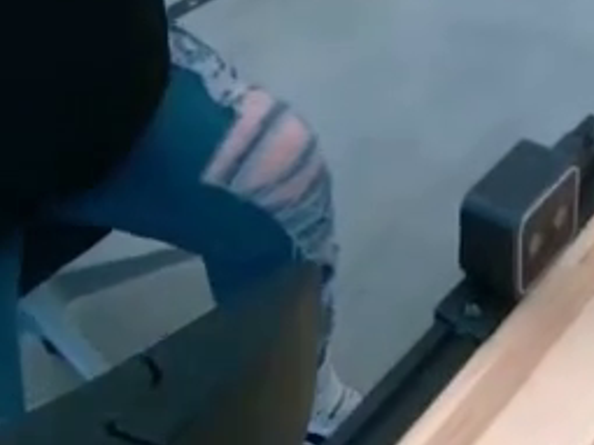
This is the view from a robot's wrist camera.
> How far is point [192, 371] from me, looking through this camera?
0.08 m
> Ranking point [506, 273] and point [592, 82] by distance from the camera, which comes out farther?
Point [592, 82]
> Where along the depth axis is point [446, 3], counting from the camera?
1.96 m
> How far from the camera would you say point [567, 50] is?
1.75 m
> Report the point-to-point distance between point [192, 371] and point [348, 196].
1.46 m
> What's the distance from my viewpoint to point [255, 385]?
0.08 m
